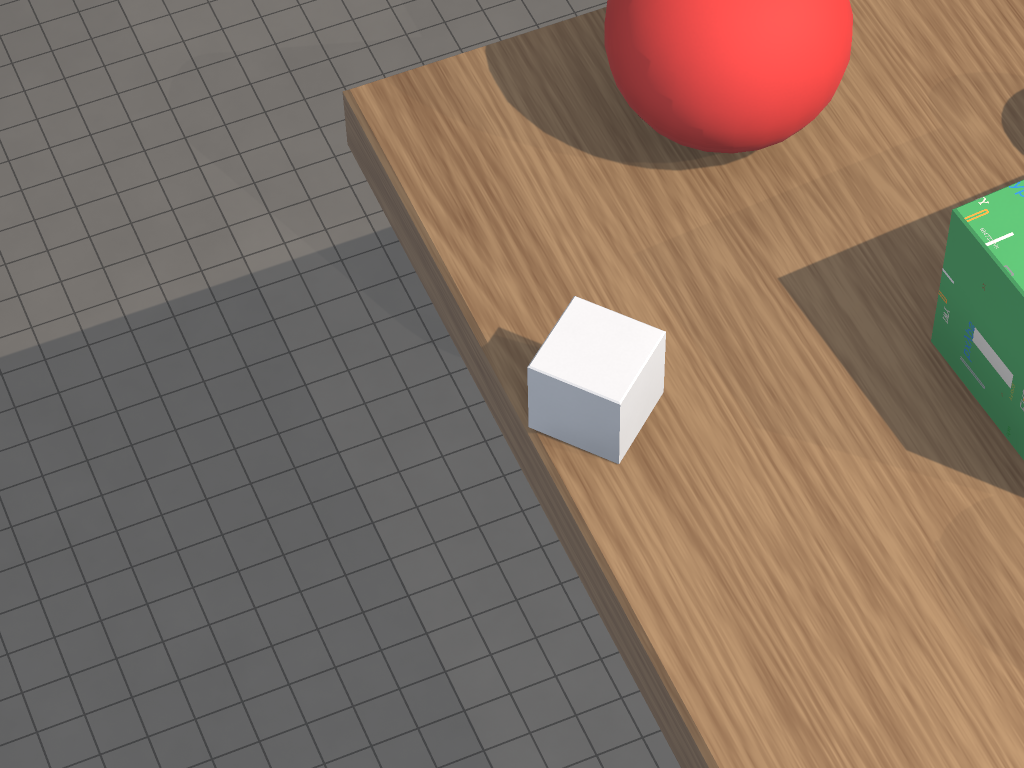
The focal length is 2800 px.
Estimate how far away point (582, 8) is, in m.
2.216
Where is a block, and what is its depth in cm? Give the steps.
Pixel: (596, 379)
Opposite edges: (569, 443), (621, 315)
Size in pixels = sqrt((621 - 569)**2 + (443 - 315)**2) = 138 px
Real size ~ 4.2 cm
Distance = focal length * real size / size in pixels = 2800 * 4.2 / 138 = 85.2 cm
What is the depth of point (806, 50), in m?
0.863
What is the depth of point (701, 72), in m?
0.860
